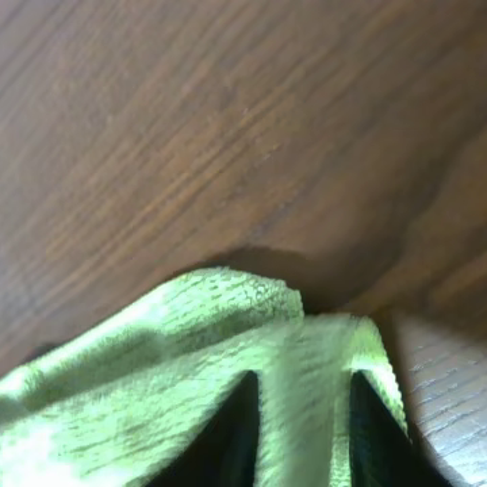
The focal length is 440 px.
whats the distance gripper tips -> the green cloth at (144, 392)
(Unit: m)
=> 0.096
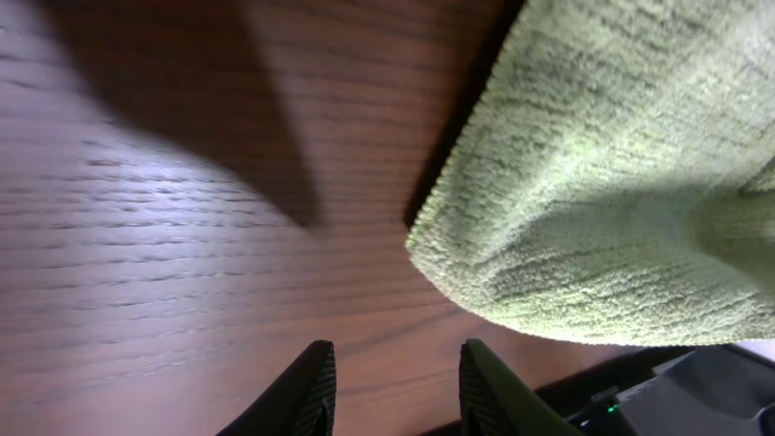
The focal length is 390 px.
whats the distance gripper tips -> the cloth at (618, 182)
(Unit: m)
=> 0.103
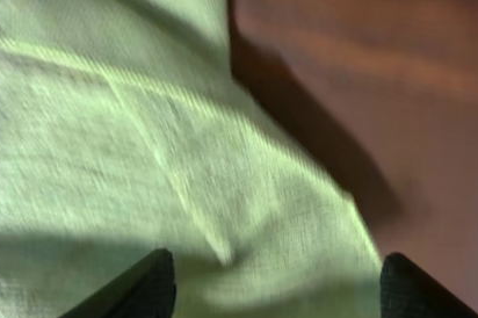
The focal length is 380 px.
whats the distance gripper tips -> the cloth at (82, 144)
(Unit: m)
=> 0.156
